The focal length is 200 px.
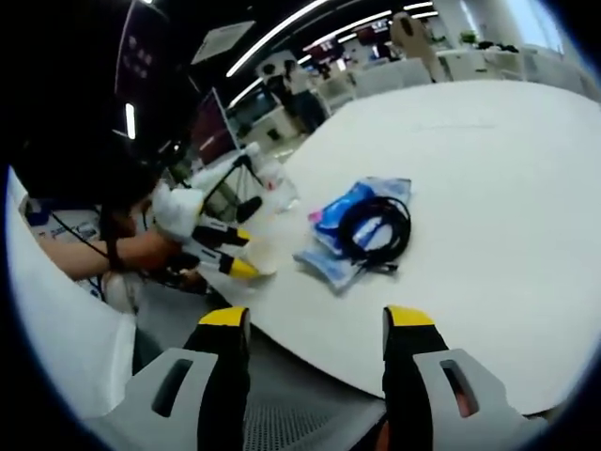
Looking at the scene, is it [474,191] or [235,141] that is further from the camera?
[235,141]

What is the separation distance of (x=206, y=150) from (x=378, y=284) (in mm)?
772

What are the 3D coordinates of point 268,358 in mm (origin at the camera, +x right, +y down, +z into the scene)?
(-57, 192, 226)

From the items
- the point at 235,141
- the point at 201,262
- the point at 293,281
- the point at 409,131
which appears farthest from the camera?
the point at 235,141

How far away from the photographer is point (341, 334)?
20.8 centimetres

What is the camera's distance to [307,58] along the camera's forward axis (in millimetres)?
2931

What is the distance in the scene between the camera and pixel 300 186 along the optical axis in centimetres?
53.1

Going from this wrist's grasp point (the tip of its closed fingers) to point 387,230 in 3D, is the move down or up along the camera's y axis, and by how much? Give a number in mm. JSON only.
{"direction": "up", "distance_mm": 41}

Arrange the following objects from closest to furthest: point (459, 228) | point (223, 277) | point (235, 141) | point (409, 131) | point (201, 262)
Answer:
1. point (459, 228)
2. point (201, 262)
3. point (223, 277)
4. point (409, 131)
5. point (235, 141)

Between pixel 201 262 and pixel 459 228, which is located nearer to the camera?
pixel 459 228

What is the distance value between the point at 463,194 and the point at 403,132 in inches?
11.87

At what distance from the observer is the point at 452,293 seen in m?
0.169

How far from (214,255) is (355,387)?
26.2cm

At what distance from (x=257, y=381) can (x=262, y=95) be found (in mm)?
4909

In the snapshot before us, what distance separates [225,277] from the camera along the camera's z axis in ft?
1.356

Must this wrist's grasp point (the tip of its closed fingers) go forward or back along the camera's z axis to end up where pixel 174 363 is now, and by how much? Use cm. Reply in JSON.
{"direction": "back", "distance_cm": 8.0}

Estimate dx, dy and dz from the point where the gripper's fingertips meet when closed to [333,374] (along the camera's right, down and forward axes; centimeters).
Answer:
(1.7, 11.7, 4.6)

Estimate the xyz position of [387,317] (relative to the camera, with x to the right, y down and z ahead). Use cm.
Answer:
(4.0, 4.9, 8.8)

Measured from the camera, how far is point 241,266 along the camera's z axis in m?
0.296

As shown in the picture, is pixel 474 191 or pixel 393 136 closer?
pixel 474 191

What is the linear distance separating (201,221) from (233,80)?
512.4 centimetres

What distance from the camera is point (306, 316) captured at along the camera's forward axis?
0.823 ft

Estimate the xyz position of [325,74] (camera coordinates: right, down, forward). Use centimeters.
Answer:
(24.5, -216.9, 237.6)

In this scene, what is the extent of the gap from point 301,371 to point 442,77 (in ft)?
10.139

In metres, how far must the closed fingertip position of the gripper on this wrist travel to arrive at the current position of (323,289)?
0.149

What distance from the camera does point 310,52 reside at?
8.767 ft

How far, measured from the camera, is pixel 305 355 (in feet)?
0.677
